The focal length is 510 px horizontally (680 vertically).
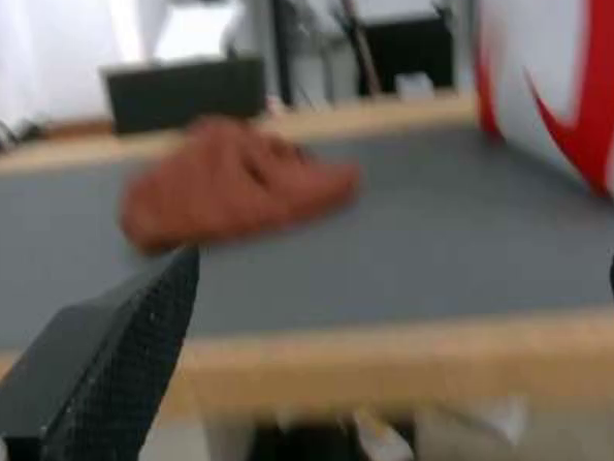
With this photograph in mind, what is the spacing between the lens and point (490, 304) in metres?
0.204

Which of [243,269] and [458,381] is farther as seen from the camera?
[243,269]

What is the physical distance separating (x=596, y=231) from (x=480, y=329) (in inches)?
4.10

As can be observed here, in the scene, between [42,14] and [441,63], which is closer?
[42,14]

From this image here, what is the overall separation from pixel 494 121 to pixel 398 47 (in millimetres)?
2276

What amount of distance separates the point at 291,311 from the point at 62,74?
81.6 centimetres

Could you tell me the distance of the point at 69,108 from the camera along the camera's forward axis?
0.914 metres

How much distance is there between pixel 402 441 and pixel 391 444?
0.027 metres

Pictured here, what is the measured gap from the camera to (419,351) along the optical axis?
0.633ft

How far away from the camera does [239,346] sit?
211 millimetres

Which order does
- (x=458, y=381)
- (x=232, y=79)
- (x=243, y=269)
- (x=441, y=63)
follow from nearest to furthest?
(x=458, y=381) < (x=243, y=269) < (x=232, y=79) < (x=441, y=63)

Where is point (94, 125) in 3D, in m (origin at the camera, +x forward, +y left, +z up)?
(0.851, 0.339, 0.126)

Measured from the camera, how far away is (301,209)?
0.318 metres

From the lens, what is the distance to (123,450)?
3.66 inches

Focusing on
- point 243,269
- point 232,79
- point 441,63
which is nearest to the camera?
point 243,269

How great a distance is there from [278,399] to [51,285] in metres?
0.158

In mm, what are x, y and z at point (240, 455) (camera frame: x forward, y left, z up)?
(1180, 149, -391)

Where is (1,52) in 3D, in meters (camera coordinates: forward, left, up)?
(0.905, 0.511, 0.225)

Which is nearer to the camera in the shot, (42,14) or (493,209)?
(493,209)

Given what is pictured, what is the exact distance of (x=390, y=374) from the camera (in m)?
0.197

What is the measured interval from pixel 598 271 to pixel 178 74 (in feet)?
2.123

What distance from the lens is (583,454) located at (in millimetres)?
1147

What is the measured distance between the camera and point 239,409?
0.700 ft
